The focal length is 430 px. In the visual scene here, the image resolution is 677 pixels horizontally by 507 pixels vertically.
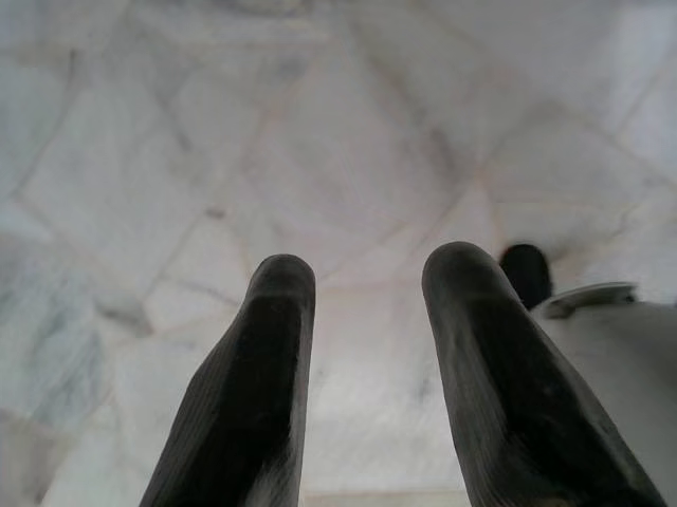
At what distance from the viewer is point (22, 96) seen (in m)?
0.831

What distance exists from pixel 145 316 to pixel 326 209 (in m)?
0.357

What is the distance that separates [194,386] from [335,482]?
70.6 centimetres

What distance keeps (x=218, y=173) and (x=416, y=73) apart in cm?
34.2

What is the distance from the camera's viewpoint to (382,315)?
2.141 feet

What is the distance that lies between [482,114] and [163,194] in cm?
51.6

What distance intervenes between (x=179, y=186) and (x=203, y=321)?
0.225 meters

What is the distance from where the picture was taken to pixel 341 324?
66.3 cm

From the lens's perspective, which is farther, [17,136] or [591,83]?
[17,136]

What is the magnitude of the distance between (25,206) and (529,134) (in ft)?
2.880

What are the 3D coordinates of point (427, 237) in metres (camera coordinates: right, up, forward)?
(0.128, 0.021, 0.634)

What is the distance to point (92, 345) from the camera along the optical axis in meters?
0.736

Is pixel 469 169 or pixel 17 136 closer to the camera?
pixel 469 169

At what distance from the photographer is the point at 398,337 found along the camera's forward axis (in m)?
0.652

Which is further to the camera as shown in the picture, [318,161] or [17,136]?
[17,136]

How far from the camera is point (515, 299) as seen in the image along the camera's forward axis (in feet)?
0.253

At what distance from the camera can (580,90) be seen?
593 millimetres

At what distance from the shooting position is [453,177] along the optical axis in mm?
624

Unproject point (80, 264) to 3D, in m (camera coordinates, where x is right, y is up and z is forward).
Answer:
(-0.454, -0.024, 0.736)

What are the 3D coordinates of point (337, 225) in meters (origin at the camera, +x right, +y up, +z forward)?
(-0.006, 0.040, 0.656)

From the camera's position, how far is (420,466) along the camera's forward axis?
25.74 inches
